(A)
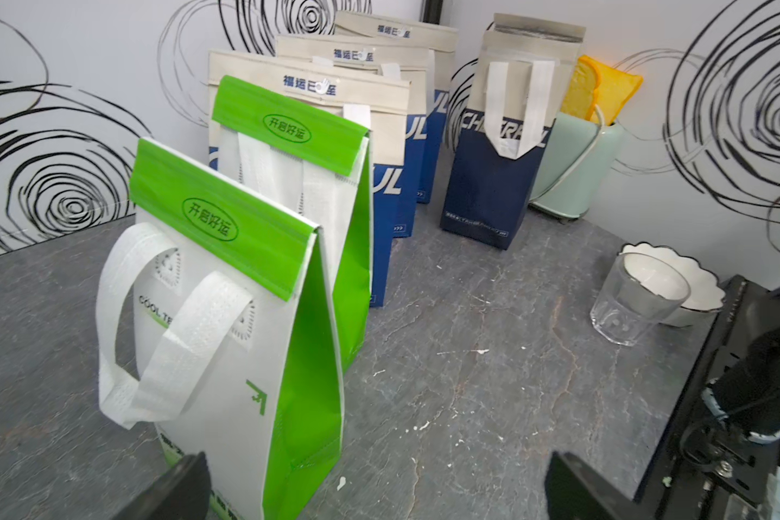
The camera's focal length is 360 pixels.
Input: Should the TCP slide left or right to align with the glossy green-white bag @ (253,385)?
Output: Left.
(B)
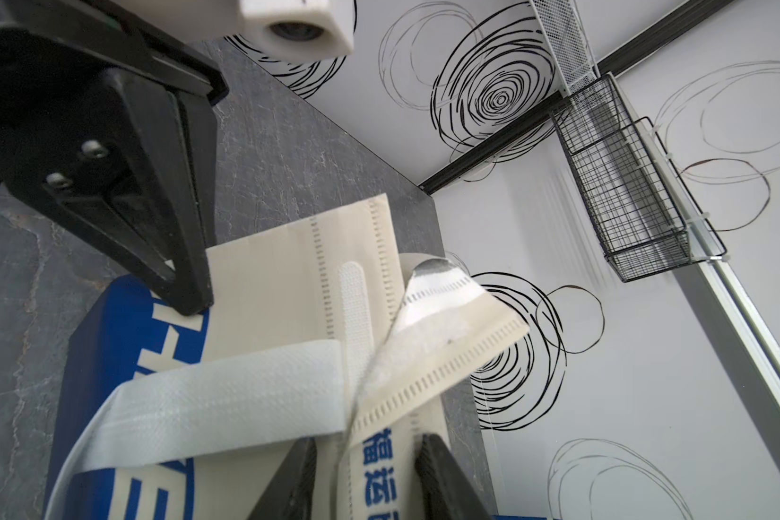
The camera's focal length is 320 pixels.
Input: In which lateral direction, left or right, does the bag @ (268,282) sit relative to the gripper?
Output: Left.
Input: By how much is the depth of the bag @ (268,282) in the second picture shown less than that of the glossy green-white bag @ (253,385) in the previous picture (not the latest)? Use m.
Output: 0.065 m.
